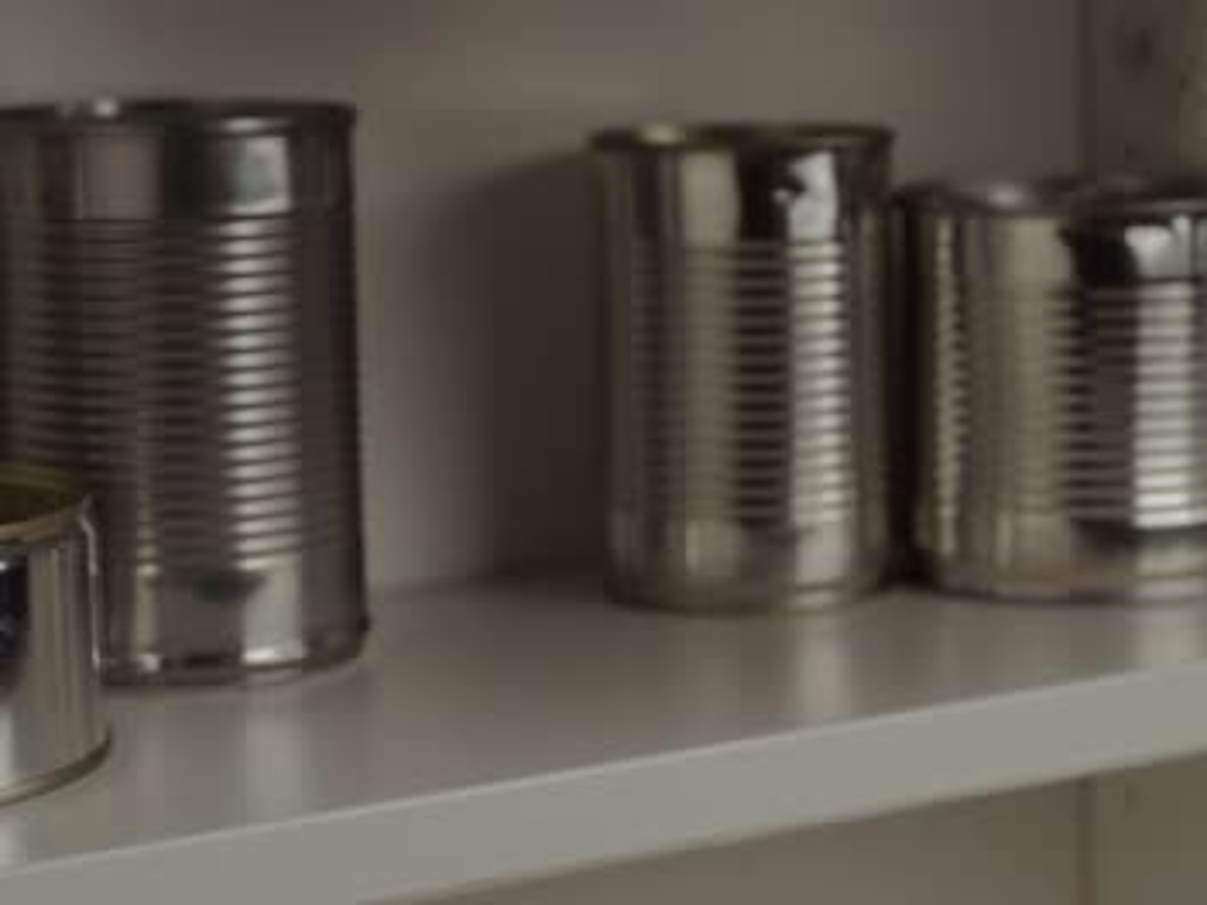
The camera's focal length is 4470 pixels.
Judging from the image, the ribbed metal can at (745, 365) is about 0.112 metres long.
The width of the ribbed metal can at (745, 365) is 0.063 metres.
